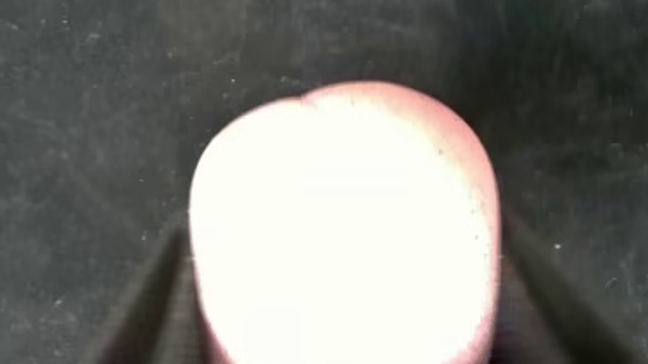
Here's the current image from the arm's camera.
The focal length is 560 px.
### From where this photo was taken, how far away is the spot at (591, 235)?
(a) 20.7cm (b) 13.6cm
b

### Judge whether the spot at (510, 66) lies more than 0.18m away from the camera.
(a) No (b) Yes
a

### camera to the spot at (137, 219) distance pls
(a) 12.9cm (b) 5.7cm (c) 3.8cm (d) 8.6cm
a

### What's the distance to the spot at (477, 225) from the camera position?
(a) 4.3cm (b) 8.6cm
b

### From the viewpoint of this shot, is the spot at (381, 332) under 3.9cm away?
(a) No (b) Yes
a

